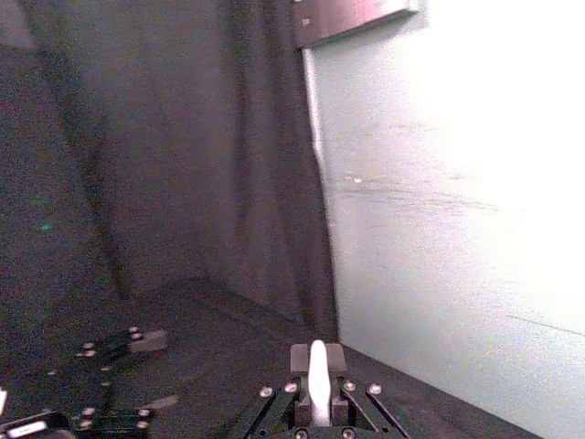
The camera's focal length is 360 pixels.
The point at (90, 386) sits 30.6 centimeters from the camera.
The distance of the point at (462, 223) from the point at (160, 165) is about 61.0 centimeters.
Between the point at (462, 223) and the point at (549, 177), the object deeper in the scene is the point at (462, 223).
